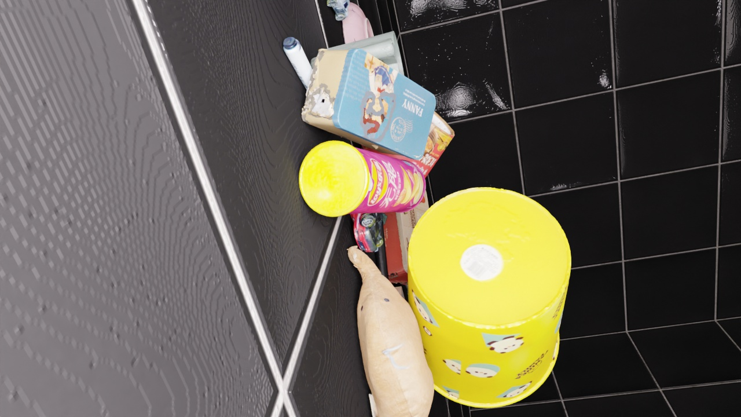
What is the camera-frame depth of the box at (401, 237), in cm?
90.8
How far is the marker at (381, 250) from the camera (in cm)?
85.2
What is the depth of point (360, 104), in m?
0.581
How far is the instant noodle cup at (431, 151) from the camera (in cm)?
89.5
